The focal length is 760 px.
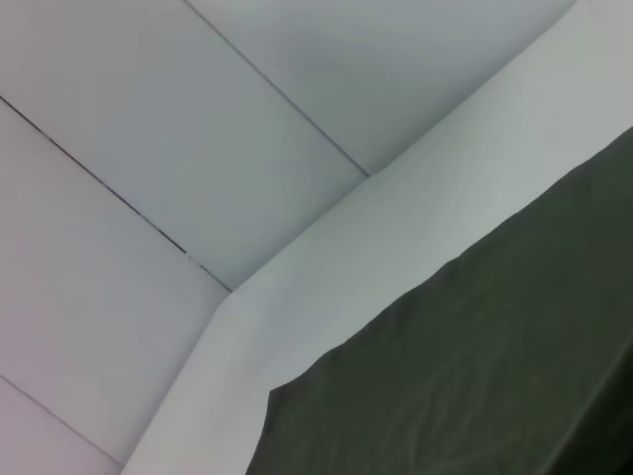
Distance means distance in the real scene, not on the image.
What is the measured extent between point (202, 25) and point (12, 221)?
41.3 centimetres

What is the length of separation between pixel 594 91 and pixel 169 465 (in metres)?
0.632

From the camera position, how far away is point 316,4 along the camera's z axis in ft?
3.385

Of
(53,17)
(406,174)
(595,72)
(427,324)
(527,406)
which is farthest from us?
(53,17)

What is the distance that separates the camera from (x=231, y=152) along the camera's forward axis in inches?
47.61

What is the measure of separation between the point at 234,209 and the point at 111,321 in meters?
0.261

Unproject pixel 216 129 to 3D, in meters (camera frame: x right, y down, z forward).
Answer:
(-0.155, -0.168, 1.193)

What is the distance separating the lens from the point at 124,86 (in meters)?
1.195

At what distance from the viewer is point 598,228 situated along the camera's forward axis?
0.505 metres

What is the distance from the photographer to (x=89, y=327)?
1.191 m

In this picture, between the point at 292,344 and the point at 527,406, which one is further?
the point at 292,344

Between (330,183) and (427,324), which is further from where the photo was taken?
(330,183)

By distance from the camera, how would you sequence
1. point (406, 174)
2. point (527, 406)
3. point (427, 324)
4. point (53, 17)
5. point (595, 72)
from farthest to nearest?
point (53, 17) > point (406, 174) > point (595, 72) > point (427, 324) > point (527, 406)

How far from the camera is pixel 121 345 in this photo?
1216 millimetres

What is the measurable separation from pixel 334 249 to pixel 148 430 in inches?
15.44

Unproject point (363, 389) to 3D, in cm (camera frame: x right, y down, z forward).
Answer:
(3.8, 12.4, 62.4)

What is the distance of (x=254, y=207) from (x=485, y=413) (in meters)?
0.844

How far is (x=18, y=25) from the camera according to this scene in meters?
1.184

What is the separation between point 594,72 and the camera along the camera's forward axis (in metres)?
0.721

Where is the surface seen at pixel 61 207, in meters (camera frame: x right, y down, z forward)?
(-0.406, -0.048, 1.247)

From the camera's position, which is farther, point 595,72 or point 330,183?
point 330,183

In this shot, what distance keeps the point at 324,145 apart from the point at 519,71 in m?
0.336

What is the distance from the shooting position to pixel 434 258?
0.709 metres
